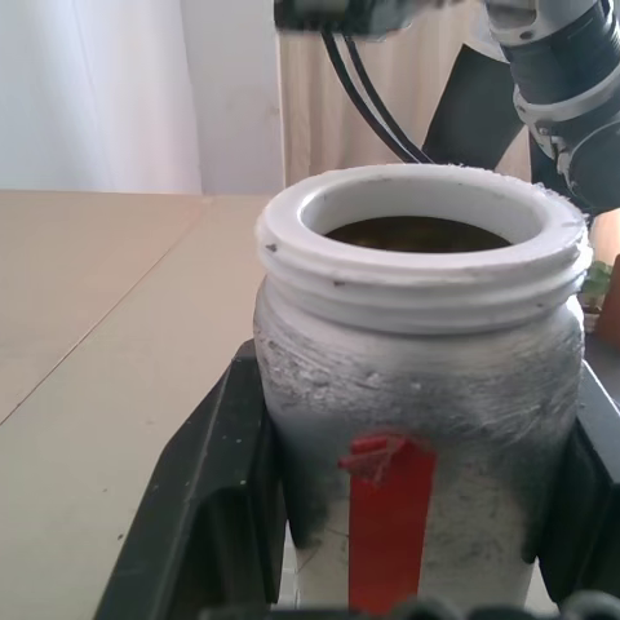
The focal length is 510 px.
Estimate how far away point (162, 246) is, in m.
0.526
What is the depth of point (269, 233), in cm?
5.8
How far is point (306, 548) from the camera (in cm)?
7.4
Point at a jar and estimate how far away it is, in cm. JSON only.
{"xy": [420, 319], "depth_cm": 5.2}
